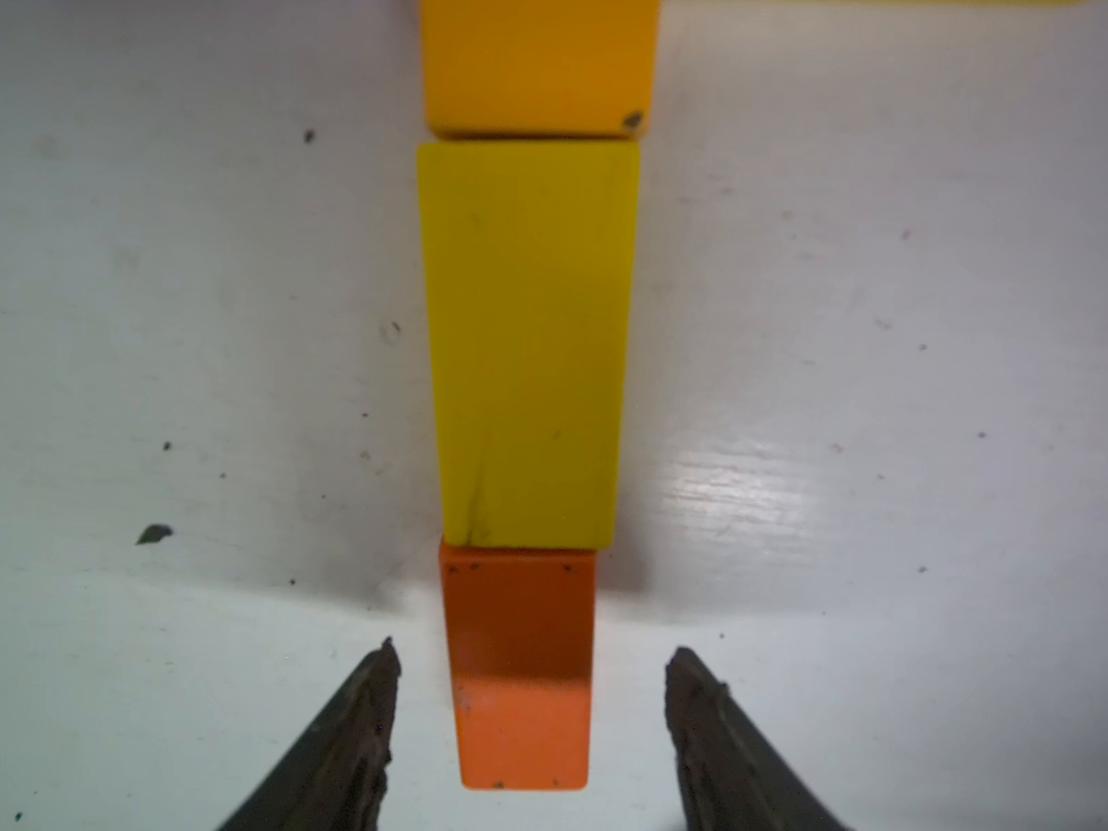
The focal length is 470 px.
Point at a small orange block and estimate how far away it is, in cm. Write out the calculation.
Pixel: (519, 598)
Edge pixels: (451, 665), (591, 669)
Size in the image = √((591 - 451)² + (669 - 665)²) = 140 px
Actual size ≈ 2.8 cm
Distance from the camera = focal length · actual size / size in the image = 470 · 2.8 / 140 = 9.4 cm
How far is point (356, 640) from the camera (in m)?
0.11
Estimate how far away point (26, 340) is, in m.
0.09
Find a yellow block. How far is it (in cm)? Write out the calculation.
Pixel: (528, 209)
Edge pixels: (529, 141), (529, 547)
Size in the image = 547 - 141 = 406 px
Actual size ≈ 6.0 cm
Distance from the camera = focal length · actual size / size in the image = 470 · 6.0 / 406 = 6.9 cm
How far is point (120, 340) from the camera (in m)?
0.09
